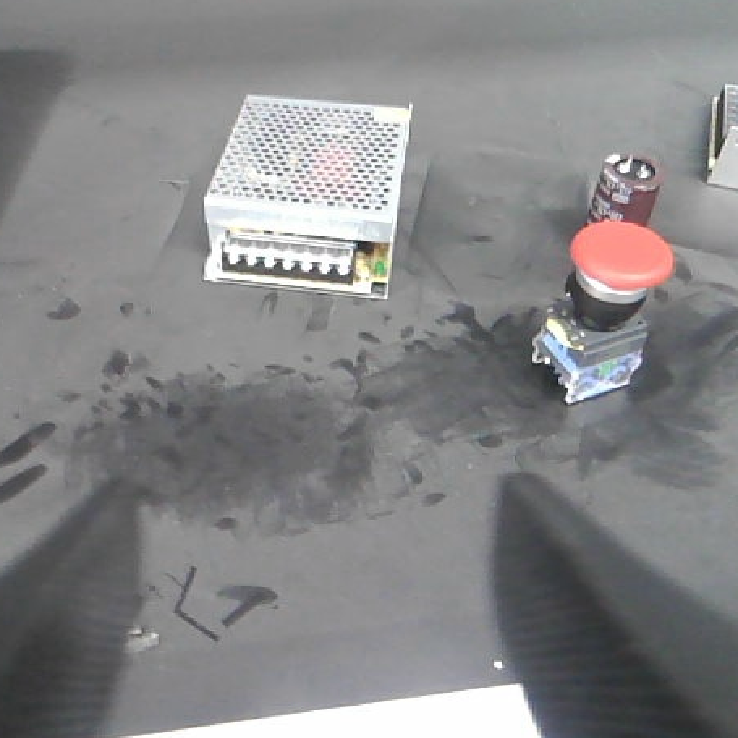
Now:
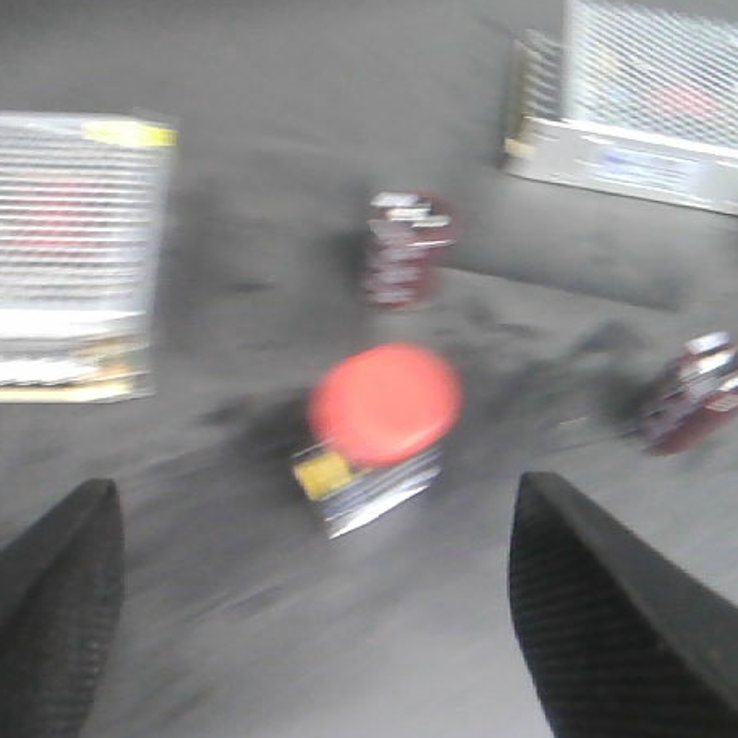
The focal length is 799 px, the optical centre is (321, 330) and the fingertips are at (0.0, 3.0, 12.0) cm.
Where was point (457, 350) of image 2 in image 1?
[663, 294]
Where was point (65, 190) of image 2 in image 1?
[339, 144]
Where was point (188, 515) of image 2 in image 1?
[435, 376]
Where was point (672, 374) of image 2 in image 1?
out of view
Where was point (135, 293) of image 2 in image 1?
[388, 208]
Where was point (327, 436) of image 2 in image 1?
[579, 270]
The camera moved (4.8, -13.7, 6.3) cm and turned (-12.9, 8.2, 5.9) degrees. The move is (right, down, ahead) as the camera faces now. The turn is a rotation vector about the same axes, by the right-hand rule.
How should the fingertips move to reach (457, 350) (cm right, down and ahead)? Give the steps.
In image 1: (663, 294)
Lens distortion: small
Without the rotation = (663, 294) rotated by (12.9, -8.2, -5.9) degrees = (531, 86)
Disparity in y = 86 - 350 = -264 px
Pixels from centre = 86 - 330 = -244 px
Depth = (focal length · move down - pixels from centre · move ahead) / disparity = (799 · (-13.7) - (-244) · 6.3) / (-264) = (-10946.3 - (-1537.2)) / (-264) = -9409.1 / (-264) = 35.6 cm
Right of the camera = (x - centre x) · depth / focal length = (457 - 321) · 35.6 / 799 = 6.1 cm
Down from the camera = (y - centre y) · depth / focal length = (350 - 330) · 35.6 / 799 = 0.9 cm
Offset = (right, down, depth) - fingertips = (6.1, 0.9, 35.6) - (0.0, 3.0, 12.0) = (6.1, -2.1, 23.6) cm
Between the fingers? no
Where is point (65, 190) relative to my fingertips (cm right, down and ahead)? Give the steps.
In image 1: (339, 144)
Lens distortion: small
Without the rotation = (339, 144) rotated by (12.9, -8.2, -5.9) degrees = (190, -57)
Disparity in y = -57 - 190 = -247 px
Pixels from centre = -57 - 330 = -387 px
Depth = (focal length · move down - pixels from centre · move ahead) / disparity = (799 · (-13.7) - (-387) · 6.3) / (-247) = (-10946.3 - (-2438.1)) / (-247) = -8508.2 / (-247) = 34.4 cm
Right of the camera = (x - centre x) · depth / focal length = (65 - 321) · 34.4 / 799 = -11.0 cm
Down from the camera = (y - centre y) · depth / focal length = (190 - 330) · 34.4 / 799 = -6.0 cm
Offset = (right, down, depth) - fingertips = (-11.0, -6.0, 34.4) - (0.0, 3.0, 12.0) = (-11.0, -9.0, 22.4) cm
Between the fingers? no
